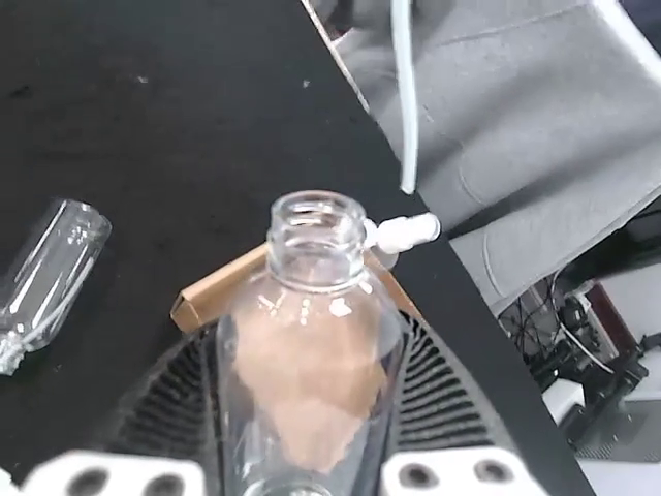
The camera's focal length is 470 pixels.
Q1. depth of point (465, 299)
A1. 49 centimetres

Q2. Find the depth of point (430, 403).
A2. 10 centimetres

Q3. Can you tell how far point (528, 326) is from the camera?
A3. 112 centimetres

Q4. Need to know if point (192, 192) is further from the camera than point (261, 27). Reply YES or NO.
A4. NO

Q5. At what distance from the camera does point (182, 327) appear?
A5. 34 centimetres

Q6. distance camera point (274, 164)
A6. 44 centimetres

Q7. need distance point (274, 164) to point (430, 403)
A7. 36 centimetres

